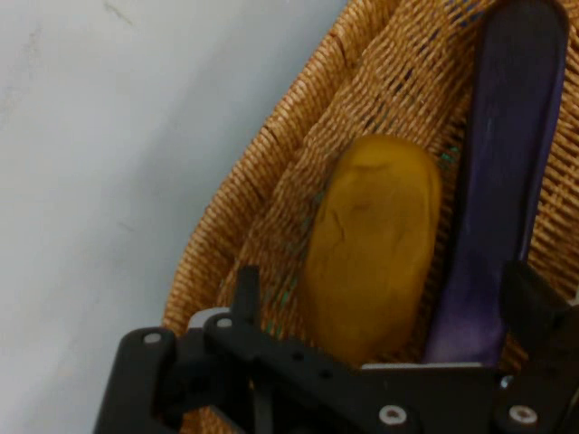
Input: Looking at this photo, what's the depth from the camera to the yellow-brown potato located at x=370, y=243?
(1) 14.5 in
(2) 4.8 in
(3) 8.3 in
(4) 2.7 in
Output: 3
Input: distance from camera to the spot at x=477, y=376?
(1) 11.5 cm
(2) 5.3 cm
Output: 1
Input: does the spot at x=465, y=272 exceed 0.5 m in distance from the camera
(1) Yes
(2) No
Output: 2
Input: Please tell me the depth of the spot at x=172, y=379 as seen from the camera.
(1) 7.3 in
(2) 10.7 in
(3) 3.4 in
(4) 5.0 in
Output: 4
